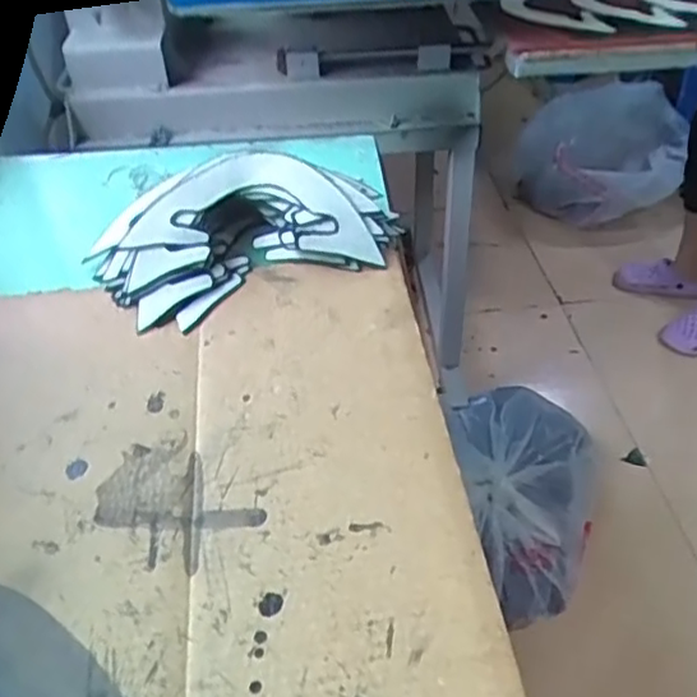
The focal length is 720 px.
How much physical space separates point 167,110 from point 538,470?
3.016ft

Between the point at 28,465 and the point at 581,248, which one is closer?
the point at 28,465

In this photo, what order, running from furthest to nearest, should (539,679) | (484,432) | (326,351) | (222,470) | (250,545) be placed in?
(484,432), (539,679), (326,351), (222,470), (250,545)

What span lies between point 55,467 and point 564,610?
0.932m

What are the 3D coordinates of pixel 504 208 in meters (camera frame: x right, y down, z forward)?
(0.495, -0.442, 2.283)

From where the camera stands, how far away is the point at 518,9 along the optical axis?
4.185 ft

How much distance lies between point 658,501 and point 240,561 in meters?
1.136

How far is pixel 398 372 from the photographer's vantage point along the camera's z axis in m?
0.614

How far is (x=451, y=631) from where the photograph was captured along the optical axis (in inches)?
17.57

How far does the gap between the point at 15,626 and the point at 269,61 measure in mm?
1134

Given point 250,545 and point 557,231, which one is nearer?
point 250,545

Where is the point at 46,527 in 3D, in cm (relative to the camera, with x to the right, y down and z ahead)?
(-21.8, 12.9, 52.1)

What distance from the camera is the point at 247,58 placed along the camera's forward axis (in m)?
1.340

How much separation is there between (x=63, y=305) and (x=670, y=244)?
6.219ft

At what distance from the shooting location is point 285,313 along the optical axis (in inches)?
26.79

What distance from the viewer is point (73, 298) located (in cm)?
71.3

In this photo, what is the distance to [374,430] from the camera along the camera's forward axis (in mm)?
568

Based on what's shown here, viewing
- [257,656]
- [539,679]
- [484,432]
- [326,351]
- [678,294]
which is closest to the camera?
[257,656]

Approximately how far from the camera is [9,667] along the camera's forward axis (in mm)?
445

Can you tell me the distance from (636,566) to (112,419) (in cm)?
100.3

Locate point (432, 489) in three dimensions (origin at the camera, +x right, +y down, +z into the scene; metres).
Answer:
(0.061, 0.102, 0.524)

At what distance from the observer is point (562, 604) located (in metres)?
1.201

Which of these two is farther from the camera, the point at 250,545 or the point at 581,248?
the point at 581,248
